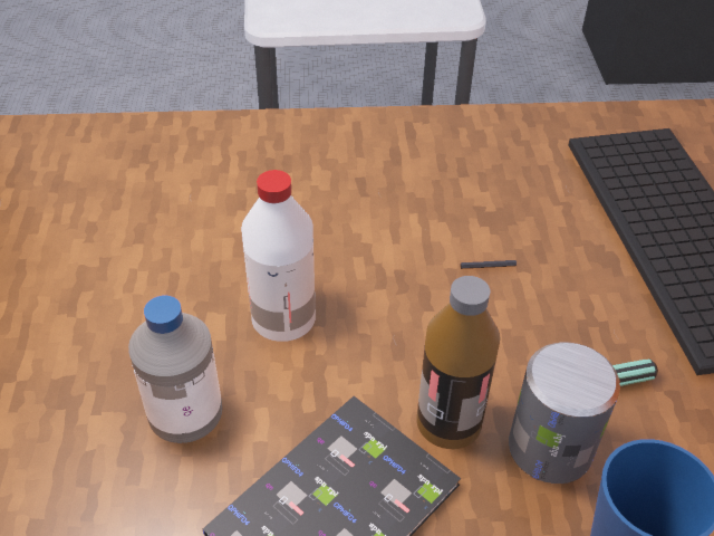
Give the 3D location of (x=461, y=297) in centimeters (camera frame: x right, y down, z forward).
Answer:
(7.9, 2.3, 66.2)

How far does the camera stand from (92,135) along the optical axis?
1.084 metres

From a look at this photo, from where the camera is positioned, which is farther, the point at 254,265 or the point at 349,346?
the point at 349,346

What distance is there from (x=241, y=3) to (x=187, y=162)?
5.220ft

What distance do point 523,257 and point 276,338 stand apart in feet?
0.945

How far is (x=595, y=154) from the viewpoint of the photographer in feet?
3.420

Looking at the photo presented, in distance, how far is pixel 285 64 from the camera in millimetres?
2286

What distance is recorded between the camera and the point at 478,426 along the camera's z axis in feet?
2.511

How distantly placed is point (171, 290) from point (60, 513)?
262 millimetres

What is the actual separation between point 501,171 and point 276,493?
1.648 feet

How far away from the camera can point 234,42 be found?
92.72 inches

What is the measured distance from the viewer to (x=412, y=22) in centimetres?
155.7

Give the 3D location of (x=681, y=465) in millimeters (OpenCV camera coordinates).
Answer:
(242, 147, 653)

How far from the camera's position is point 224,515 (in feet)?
2.343

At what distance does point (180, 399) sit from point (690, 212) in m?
0.604

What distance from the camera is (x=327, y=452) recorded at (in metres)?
0.758

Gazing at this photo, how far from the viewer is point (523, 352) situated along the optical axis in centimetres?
85.4

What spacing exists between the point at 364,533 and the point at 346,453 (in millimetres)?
76

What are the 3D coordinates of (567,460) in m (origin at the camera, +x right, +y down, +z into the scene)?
(0.174, 0.159, 0.721)
